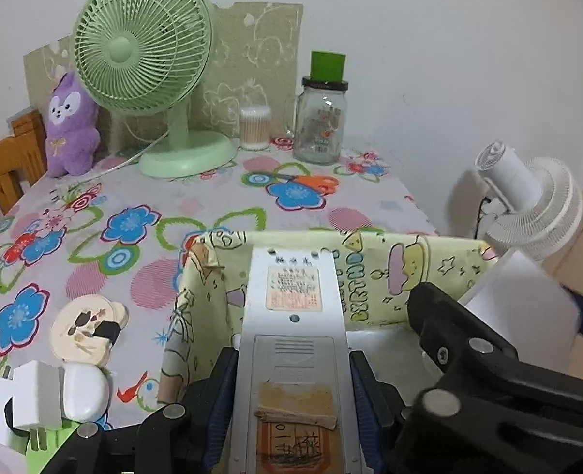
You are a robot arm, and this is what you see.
Input: Measure how far the surface at [278, 282] and the surface at [363, 175] are from each other. In cm, please. A rough figure will do. Just the number.
Output: 37
Input: Tell me the distance from the viewpoint to the surface at [363, 175]. In cm, please. A rough figure will do. Just the number.
Output: 47
Input: distance from the surface at [515, 225] to the surface at [82, 247]? In cm, please. A rough figure will do. Just the number.
Output: 79
Input: Tell me which of the surface at [82, 247] and the surface at [278, 282] sits nearer to the lens.
Output: surface at [278, 282]
